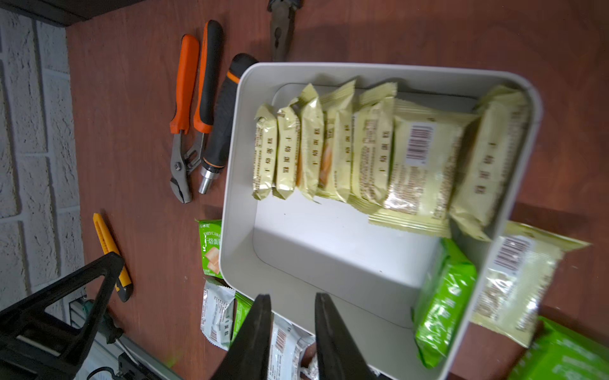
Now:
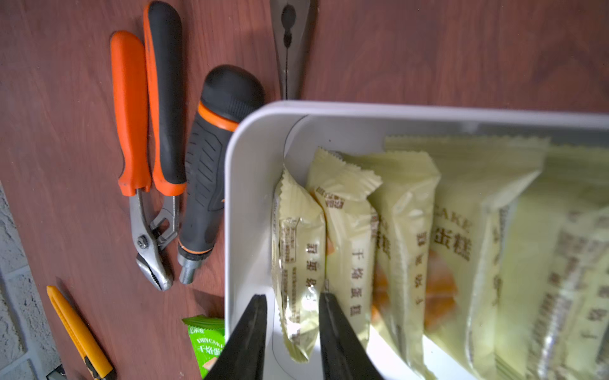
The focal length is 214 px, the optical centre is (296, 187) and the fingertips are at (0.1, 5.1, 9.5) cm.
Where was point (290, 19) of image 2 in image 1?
[278, 34]
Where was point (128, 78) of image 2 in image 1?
[187, 61]
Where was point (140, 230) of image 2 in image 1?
[177, 158]
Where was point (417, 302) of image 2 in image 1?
[313, 163]
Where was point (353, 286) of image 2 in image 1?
[285, 155]
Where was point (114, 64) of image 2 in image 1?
[182, 52]
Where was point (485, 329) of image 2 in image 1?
[343, 174]
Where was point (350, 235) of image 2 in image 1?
[285, 129]
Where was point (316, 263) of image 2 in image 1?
[271, 149]
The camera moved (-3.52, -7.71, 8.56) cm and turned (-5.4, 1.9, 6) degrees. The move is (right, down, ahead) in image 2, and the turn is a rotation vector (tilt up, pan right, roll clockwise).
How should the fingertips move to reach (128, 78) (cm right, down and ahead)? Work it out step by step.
Same point in image 1: (187, 61)
Lens distortion: small, but non-square pixels can throw off triangulation
Estimated depth ≈ 15.0 cm
Right of the camera ≈ -11.8 cm
Down from the camera ≈ -7.2 cm
From the fingertips = (right, down, depth) - fingertips = (-11.8, -7.2, 15.0) - (0.1, 5.1, 9.5) = (-11.9, -12.3, 5.5) cm
Between the fingers? no
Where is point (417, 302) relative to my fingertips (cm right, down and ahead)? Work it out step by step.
Same point in image 1: (313, 163)
Lens distortion: small
With the camera's turn undone = (313, 163) rotated by (5.4, -1.9, -6) degrees = (302, 141)
Disparity in y = 141 - 302 = -161 px
Pixels from centre = 141 - 187 = -46 px
Depth = (focal length · move down - pixels from centre · move ahead) / disparity = (214 · (-7.71) - (-46) · 8.56) / (-161) = (-1649.94 - (-393.76)) / (-161) = -1256.18 / (-161) = 7.8 cm
Right of the camera ≈ 4.4 cm
Down from the camera ≈ 3.9 cm
From the fingertips = (right, down, depth) - fingertips = (4.4, 3.9, 7.8) - (0.1, 5.1, 9.5) = (4.3, -1.2, -1.7) cm
Between the fingers? maybe
